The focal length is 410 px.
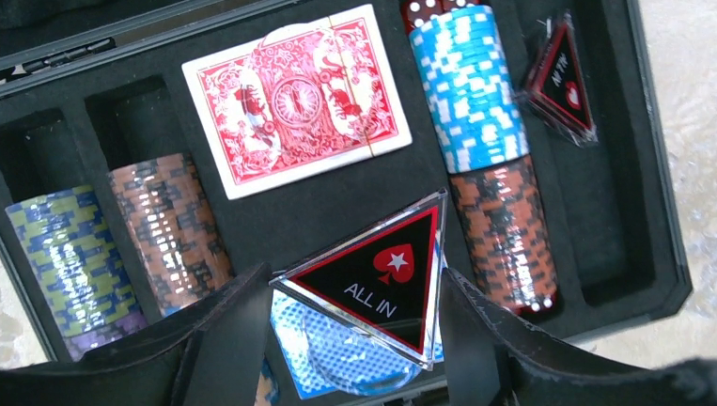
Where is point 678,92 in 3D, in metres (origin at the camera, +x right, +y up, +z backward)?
(0.196, 0.068, -0.237)

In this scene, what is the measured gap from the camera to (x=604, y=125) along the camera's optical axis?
210 millimetres

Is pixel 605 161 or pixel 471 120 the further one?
pixel 605 161

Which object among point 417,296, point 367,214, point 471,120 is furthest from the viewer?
point 367,214

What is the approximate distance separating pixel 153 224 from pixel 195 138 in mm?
44

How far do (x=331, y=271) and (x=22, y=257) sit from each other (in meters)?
0.170

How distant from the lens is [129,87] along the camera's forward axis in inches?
7.85

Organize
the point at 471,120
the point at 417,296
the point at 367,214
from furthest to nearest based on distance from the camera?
the point at 367,214 → the point at 471,120 → the point at 417,296

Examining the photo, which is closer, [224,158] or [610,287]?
[224,158]

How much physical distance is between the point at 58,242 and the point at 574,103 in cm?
25.2

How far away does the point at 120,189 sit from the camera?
18.6 cm

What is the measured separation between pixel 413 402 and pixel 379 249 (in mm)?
159

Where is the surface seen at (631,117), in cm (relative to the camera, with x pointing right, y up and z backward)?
(13.3, 4.2, -19.1)

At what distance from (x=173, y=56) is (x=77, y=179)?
0.093m

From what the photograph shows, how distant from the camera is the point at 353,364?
197 millimetres

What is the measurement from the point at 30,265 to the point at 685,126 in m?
0.368

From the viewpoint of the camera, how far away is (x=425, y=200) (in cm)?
13.8

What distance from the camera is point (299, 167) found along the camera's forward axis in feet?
0.620

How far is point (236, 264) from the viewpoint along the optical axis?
20.4 centimetres

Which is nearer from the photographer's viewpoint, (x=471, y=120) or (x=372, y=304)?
(x=372, y=304)

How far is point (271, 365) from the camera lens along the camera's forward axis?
209mm

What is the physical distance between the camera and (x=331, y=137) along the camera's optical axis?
184mm

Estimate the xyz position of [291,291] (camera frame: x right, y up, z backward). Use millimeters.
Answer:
(-23, -31, -144)
